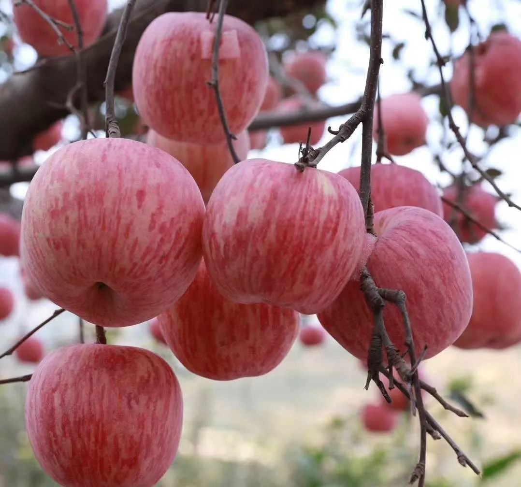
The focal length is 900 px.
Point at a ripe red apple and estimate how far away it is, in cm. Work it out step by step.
Pixel: (113, 231)
Edge pixels: (85, 141), (141, 321)
Size in pixels = √((141 − 85)² + (321 − 141)²) = 189 px
Real size ≈ 8.5 cm
Distance from the camera = focal length × real size / size in pixels = 900 × 8.5 / 189 = 40.5 cm
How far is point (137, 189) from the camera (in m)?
0.404
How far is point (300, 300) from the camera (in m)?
0.410
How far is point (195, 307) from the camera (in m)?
0.485
